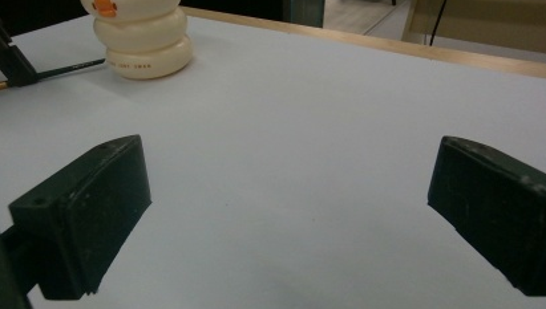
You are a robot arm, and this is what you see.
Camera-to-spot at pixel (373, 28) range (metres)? Depth: 2.405 m.
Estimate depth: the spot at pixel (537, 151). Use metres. About 0.221 m.
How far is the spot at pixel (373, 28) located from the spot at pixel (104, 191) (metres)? That's roughly 2.715 m.
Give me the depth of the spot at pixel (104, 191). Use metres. 0.069 m, roughly.
